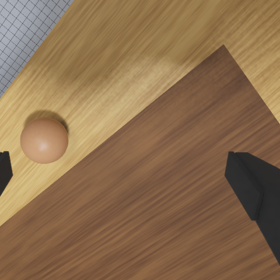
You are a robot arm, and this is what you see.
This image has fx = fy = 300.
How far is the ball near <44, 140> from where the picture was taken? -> ~23.0cm
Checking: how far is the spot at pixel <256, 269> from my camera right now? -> ~36.1cm
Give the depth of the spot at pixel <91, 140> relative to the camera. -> ~27.4cm
